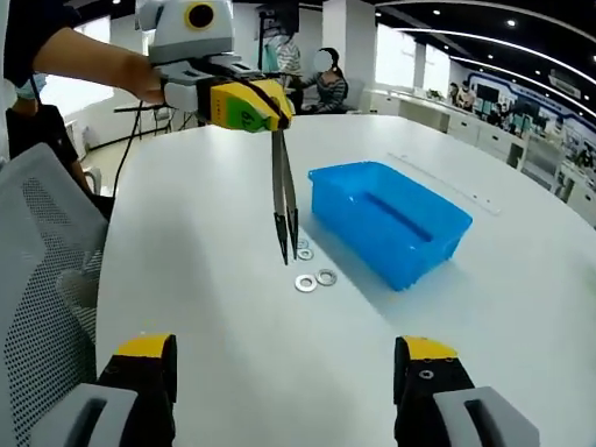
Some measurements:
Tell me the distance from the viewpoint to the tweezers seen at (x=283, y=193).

15.4 cm

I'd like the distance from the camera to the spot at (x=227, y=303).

18.8 cm

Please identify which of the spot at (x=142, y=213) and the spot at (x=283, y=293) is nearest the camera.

the spot at (x=283, y=293)

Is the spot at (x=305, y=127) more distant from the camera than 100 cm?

no

